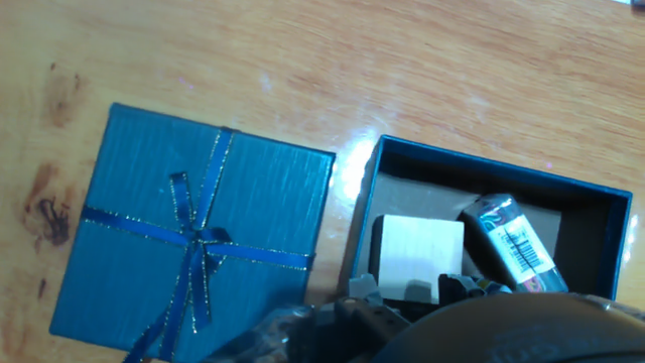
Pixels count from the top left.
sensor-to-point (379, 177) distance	0.327 metres.
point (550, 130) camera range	0.334 metres.
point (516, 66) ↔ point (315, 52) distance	0.149 metres.
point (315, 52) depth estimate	0.337 metres.
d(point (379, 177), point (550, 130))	0.130 metres.
